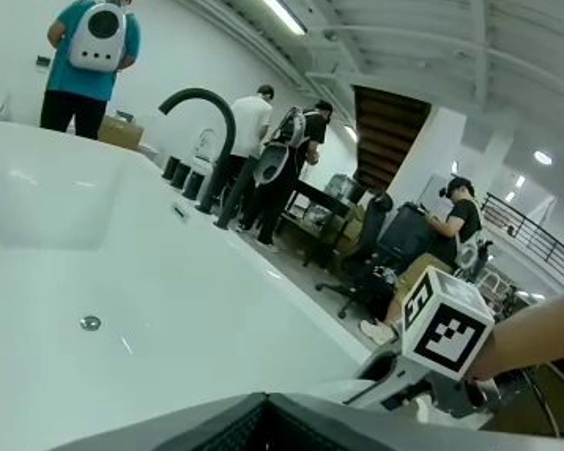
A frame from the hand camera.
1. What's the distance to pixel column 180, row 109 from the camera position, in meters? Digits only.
3.219
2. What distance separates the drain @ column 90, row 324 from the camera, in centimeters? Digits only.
56.3
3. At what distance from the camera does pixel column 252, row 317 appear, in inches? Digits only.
16.8
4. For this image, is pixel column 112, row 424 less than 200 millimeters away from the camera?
No
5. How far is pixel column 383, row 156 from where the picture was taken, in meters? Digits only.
4.259
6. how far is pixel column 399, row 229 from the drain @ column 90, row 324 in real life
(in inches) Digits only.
121.4
